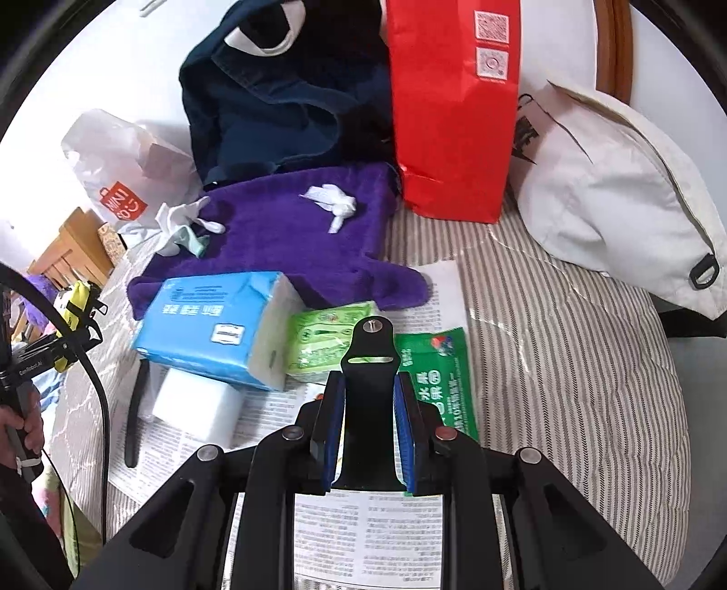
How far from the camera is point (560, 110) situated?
0.653 ft

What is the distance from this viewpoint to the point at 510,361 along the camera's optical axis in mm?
197

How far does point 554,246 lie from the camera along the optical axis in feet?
0.788

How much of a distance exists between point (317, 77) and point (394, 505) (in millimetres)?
483

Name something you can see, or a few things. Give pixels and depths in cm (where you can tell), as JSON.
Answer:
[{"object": "cream canvas bag", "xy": [614, 195]}, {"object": "black strap", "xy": [370, 400], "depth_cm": 12.0}, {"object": "green tissue packet", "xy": [327, 336], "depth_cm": 20.3}, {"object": "flat green wipes pack", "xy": [441, 372], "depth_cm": 19.8}]

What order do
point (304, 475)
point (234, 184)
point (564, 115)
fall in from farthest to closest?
point (234, 184)
point (564, 115)
point (304, 475)

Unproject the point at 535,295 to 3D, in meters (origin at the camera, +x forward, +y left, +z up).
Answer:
(0.227, -0.154, 0.012)

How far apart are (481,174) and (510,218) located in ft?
0.264

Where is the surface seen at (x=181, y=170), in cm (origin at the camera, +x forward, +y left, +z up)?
(40.0, 36.1, 26.5)

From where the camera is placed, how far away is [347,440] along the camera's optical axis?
11.2 cm

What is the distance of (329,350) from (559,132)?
309 mm

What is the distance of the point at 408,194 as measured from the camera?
0.932ft

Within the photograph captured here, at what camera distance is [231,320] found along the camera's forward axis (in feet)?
0.617

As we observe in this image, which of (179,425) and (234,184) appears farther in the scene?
(234,184)

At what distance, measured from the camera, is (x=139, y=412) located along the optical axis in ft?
0.703

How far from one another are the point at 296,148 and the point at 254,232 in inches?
6.30

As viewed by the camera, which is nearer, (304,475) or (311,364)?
(304,475)

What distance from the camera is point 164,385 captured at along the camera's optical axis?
197mm
